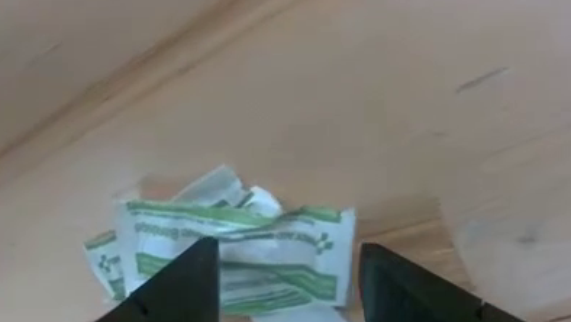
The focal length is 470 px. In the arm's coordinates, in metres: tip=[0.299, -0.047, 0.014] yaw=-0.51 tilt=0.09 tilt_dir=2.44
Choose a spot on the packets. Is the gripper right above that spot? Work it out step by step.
Packets: pixel (235, 263)
Going straight down, the gripper lands at: (295, 245)
Offset right in the image ≈ -0.015 m
Offset up in the image ≈ -0.005 m
Image right, in the arm's axes = (cos(yaw), sin(yaw)) = (cos(-0.51), sin(-0.51)) = (0.873, -0.488)
Image up, in the arm's axes = (-sin(yaw), cos(yaw)) = (0.488, 0.873)
Move = offset right * image right + offset up * image up = -0.015 * (0.873, -0.488) + (-0.005) * (0.488, 0.873) = (-0.016, 0.003) m
Target = tip + move = (0.299, -0.047) + (-0.016, 0.003) = (0.283, -0.044) m
Distance to move = sqrt((-0.016)^2 + 0.003^2) = 0.016 m
Lined up (within 0.02 m)? 0.016 < 0.02, so yes
